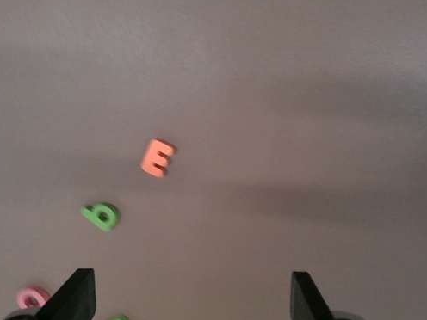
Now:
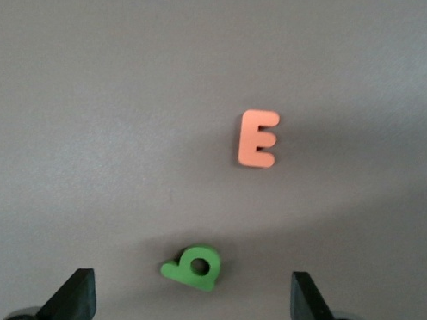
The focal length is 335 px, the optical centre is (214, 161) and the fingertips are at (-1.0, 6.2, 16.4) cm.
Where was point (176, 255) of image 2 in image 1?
[91, 204]
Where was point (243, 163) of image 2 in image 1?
[145, 170]
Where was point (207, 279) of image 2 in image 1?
[107, 225]
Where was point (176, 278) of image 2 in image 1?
[88, 218]
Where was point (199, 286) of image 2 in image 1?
[102, 228]
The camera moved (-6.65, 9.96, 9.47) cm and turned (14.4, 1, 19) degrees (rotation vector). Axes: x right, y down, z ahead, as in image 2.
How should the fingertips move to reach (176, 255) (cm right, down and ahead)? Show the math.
Same point in image 1: (91, 204)
Lens distortion: small
With the camera's turn undone = (91, 204) rotated by (-14.4, -1, -19) degrees = (111, 337)
Shift in y = 337 − 255 = 82 px
Pixels from centre = 337 − 161 = 176 px
Depth = (focal length × move down − pixels from centre × move ahead) / shift = (335 × 9.96 − 176 × 9.47) / 82 = (3336.6 − 1666.72) / 82 = 1669.88 / 82 = 20.4 cm
Right of the camera = (x − centre x) × depth / focal length = (176 − 214) × 20.4 / 335 = -2.3 cm
Down from the camera = (y − centre y) × depth / focal length = (255 − 161) × 20.4 / 335 = 5.7 cm
From the fingertips = (right, down, depth) − fingertips = (-2.3, 5.7, 20.4) − (-1.0, 6.2, 16.4) = (-1.3, -0.5, 4.0) cm
Between the fingers? no
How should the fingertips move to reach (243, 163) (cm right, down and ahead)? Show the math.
Same point in image 1: (145, 170)
Lens distortion: small
With the camera's turn undone = (145, 170) rotated by (-14.4, -1, -19) degrees = (157, 280)
Shift in y = 280 − 163 = 117 px
Pixels from centre = 280 − 161 = 119 px
Depth = (focal length × move down − pixels from centre × move ahead) / shift = (335 × 9.96 − 119 × 9.47) / 117 = (3336.6 − 1126.93) / 117 = 2209.67 / 117 = 18.9 cm
Right of the camera = (x − centre x) × depth / focal length = (243 − 214) × 18.9 / 335 = 1.6 cm
Down from the camera = (y − centre y) × depth / focal length = (163 − 161) × 18.9 / 335 = 0.1 cm
From the fingertips = (right, down, depth) − fingertips = (1.6, 0.1, 18.9) − (-1.0, 6.2, 16.4) = (2.6, -6.1, 2.5) cm
Between the fingers? no
